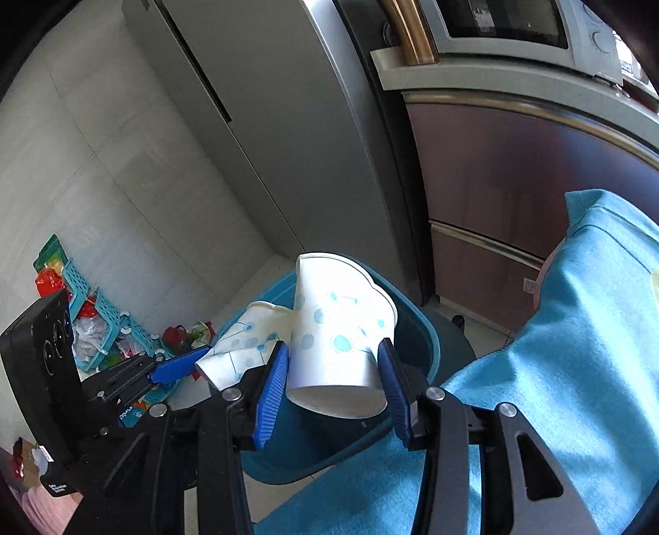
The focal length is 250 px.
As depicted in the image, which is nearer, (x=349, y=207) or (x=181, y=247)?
(x=349, y=207)

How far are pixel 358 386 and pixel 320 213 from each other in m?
0.716

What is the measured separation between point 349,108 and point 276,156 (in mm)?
339

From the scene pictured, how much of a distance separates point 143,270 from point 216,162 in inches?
24.24

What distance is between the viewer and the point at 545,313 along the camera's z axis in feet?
0.344

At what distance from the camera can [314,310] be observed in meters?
0.126

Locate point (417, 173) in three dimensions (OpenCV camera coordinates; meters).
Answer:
(0.209, -0.268, 0.544)

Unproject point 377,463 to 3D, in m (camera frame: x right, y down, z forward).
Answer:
(0.023, 0.088, 0.101)

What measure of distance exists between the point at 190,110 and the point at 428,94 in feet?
2.978

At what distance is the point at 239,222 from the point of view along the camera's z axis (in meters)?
1.250

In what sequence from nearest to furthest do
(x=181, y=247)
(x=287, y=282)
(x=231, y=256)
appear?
(x=287, y=282)
(x=181, y=247)
(x=231, y=256)

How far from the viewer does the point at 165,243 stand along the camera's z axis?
1.005m

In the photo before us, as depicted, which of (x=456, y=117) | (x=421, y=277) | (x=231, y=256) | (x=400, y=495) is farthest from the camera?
(x=231, y=256)

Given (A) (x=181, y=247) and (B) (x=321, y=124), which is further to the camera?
(A) (x=181, y=247)

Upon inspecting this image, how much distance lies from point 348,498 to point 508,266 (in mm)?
587

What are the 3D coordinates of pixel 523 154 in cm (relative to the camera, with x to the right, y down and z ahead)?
(32.3, -21.9, 28.8)

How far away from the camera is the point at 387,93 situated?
1.284ft

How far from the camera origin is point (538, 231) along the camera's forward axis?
14.61 inches

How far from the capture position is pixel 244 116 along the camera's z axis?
1.895ft

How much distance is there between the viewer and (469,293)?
66.6 cm

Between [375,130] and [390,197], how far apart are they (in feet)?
0.533

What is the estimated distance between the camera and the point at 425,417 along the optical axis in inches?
2.78
